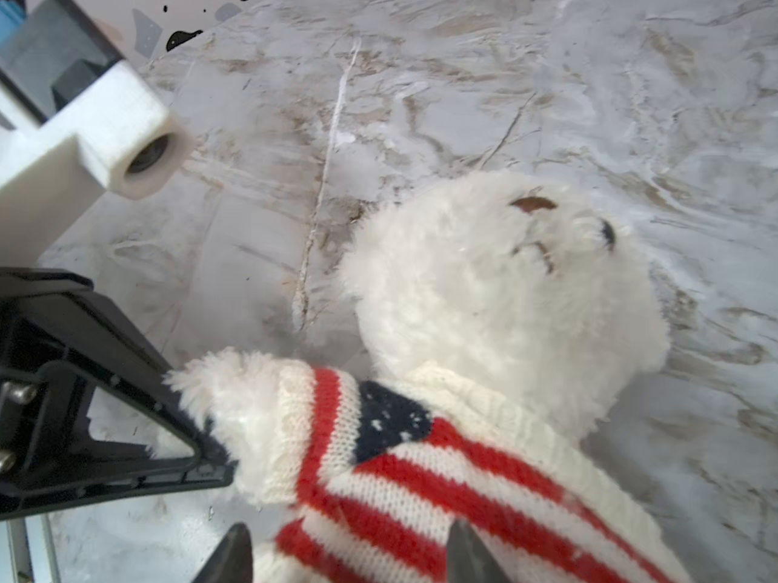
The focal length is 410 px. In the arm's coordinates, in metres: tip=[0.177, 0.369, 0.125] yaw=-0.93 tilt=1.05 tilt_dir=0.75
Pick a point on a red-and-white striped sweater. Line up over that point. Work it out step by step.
Red-and-white striped sweater: at (385, 467)
Where the gripper would land: (359, 550)
Gap right in the image ~ 0.009 m
Gap up in the image ~ 0.020 m
Image right, in the arm's axes = (cos(yaw), sin(yaw)) = (cos(-0.93), sin(-0.93)) = (0.598, -0.802)
Image up, in the arm's axes = (-sin(yaw), cos(yaw)) = (0.802, 0.598)
Move = gap right * image right + gap up * image up = 0.009 * (0.598, -0.802) + 0.020 * (0.802, 0.598) = (0.021, 0.005) m
Goal = tip + move = (0.177, 0.369) + (0.021, 0.005) = (0.198, 0.374) m
Length of the move = sqrt(0.021**2 + 0.005**2) = 0.022 m
Lined up before the move (within 0.02 m)? 0.022 >= 0.02, so no
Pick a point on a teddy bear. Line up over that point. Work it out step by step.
Teddy bear: at (498, 286)
Where the gripper would land: (359, 550)
Gap right in the image ~ 0.053 m
Gap up in the image ~ 0.076 m
Image right, in the arm's axes = (cos(yaw), sin(yaw)) = (cos(-0.93), sin(-0.93)) = (0.598, -0.802)
Image up, in the arm's axes = (-sin(yaw), cos(yaw)) = (0.802, 0.598)
Move = gap right * image right + gap up * image up = 0.053 * (0.598, -0.802) + 0.076 * (0.802, 0.598) = (0.093, 0.003) m
Goal = tip + move = (0.177, 0.369) + (0.093, 0.003) = (0.270, 0.372) m
Length of the move = sqrt(0.093**2 + 0.003**2) = 0.093 m
Lined up before the move (within 0.02 m)? 0.093 >= 0.02, so no
